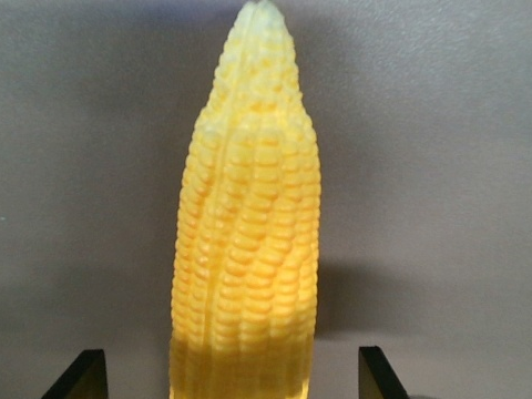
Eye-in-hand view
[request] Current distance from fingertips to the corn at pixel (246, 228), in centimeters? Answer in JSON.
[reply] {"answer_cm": 7.3}
